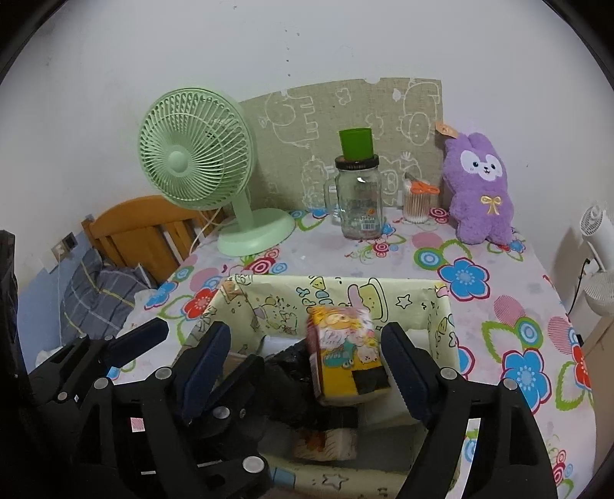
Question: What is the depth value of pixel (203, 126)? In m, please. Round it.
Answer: 0.26

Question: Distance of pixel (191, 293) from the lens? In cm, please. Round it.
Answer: 37

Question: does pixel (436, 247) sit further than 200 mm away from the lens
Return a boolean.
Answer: true

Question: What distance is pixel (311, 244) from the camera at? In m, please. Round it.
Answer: 0.43

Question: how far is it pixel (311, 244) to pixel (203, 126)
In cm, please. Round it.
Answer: 27

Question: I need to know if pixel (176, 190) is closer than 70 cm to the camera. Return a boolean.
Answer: true

